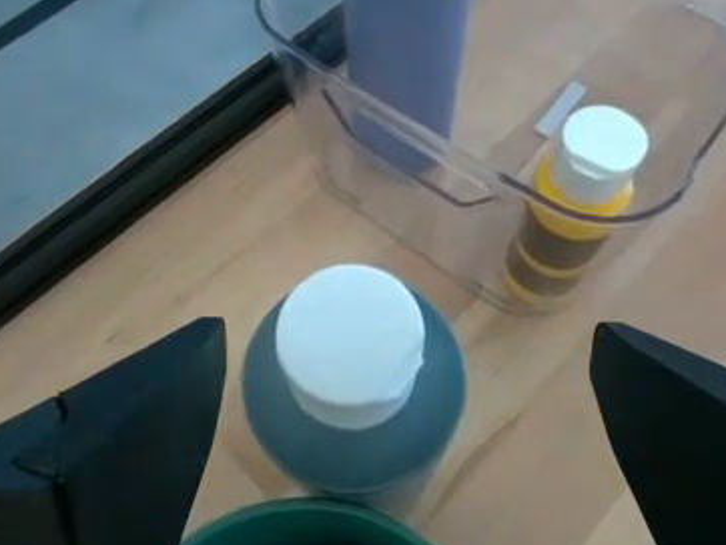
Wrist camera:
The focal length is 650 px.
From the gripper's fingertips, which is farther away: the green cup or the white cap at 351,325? the green cup
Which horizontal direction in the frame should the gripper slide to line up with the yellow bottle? right
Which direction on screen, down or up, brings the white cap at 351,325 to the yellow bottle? up
